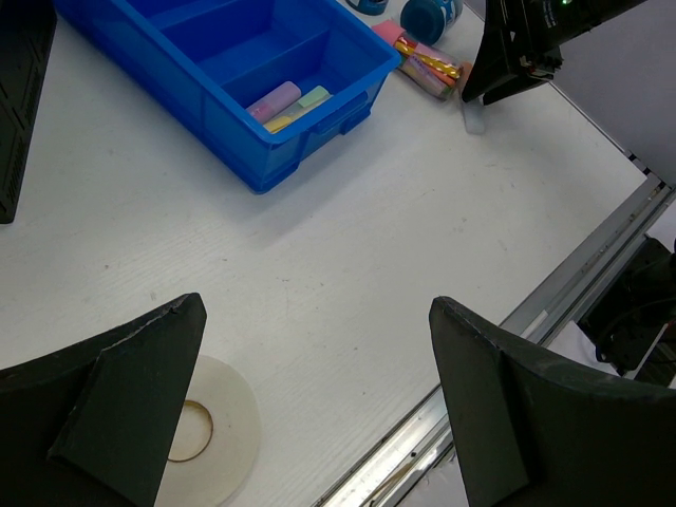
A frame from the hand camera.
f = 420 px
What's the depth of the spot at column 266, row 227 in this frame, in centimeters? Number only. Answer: 39.3
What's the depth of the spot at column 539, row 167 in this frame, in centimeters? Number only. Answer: 54.1
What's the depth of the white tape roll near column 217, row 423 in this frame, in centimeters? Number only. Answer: 30.2
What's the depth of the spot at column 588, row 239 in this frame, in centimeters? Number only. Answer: 51.0
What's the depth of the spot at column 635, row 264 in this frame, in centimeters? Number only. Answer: 50.3
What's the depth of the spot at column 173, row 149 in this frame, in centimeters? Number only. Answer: 40.3
